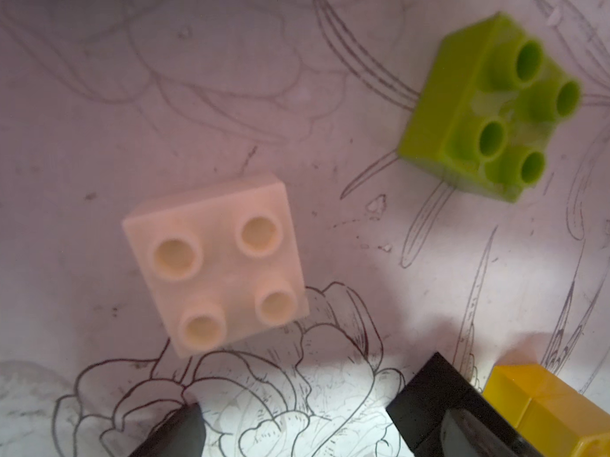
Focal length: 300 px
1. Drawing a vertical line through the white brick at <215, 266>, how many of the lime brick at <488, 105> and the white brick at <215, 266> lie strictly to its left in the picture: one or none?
None
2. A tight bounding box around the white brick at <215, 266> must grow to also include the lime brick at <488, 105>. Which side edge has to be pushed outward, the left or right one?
Right
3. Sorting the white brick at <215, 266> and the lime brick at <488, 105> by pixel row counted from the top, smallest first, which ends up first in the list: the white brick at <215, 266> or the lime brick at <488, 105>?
The lime brick
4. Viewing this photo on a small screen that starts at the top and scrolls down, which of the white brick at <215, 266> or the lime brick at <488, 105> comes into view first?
The lime brick
